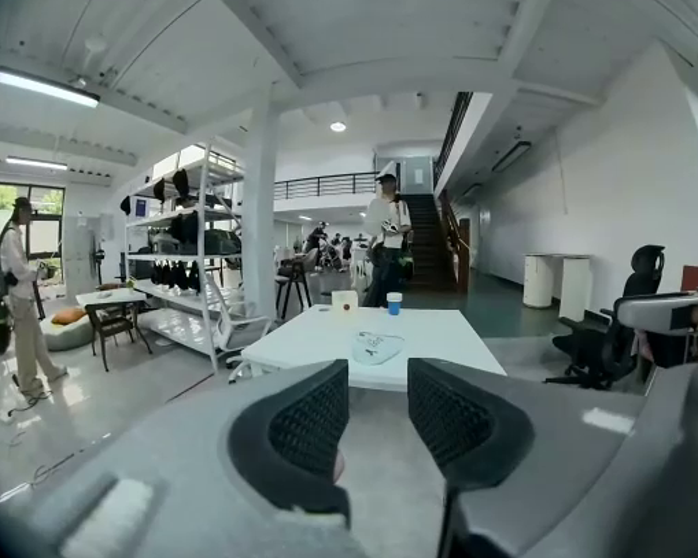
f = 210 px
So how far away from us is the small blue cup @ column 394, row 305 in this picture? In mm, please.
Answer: 981 millimetres
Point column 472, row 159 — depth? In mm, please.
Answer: 3079 millimetres
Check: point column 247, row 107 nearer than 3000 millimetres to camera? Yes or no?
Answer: Yes
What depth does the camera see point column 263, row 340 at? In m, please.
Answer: 0.740 metres
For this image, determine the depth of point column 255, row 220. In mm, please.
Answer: 1864 millimetres
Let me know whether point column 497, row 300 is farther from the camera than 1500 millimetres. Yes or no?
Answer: Yes
